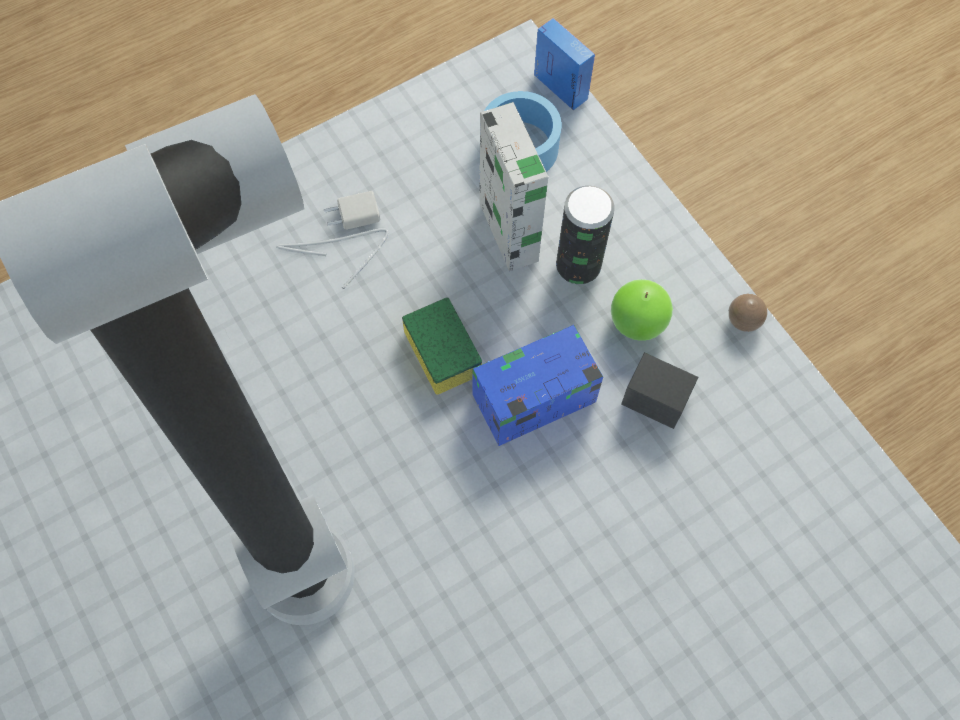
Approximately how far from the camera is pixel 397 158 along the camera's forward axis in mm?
1306

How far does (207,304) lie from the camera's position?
122.5cm

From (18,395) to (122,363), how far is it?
0.640 metres

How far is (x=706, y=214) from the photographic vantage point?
1998mm

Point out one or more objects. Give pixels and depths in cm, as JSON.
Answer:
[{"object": "can", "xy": [584, 234], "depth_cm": 113.0}]

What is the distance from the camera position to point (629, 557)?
3.645ft

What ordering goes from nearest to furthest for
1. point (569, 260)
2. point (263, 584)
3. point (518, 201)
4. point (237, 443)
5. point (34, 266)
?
point (34, 266), point (237, 443), point (263, 584), point (518, 201), point (569, 260)

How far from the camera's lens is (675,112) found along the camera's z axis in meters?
2.090

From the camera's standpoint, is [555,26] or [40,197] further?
[555,26]

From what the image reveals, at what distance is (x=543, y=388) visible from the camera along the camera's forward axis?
3.629 feet

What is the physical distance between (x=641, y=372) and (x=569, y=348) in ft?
0.273

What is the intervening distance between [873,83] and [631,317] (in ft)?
4.082

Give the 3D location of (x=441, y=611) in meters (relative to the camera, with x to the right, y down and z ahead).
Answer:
(-0.039, 0.256, 1.088)

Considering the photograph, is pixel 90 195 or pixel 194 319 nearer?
pixel 90 195

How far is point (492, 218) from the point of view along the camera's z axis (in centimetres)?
123.6

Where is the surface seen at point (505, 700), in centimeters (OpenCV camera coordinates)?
(2.5, 33.5, 105.4)

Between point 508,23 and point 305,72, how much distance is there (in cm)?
42.3

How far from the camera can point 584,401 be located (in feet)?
3.796
